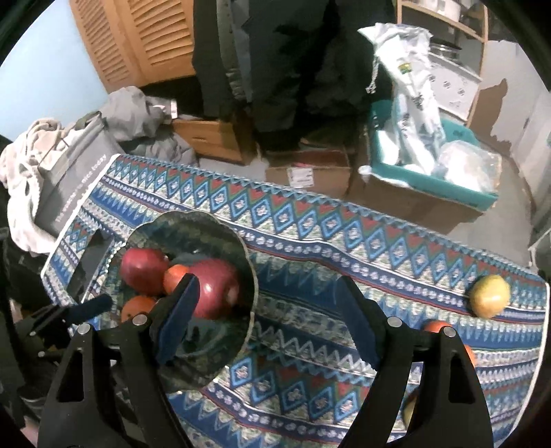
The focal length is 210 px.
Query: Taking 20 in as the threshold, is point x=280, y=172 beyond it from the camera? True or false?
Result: True.
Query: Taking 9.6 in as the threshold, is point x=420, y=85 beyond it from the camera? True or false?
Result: True.
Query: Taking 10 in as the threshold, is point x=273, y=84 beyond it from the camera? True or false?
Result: True.
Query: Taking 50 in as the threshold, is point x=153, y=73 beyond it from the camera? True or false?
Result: False.
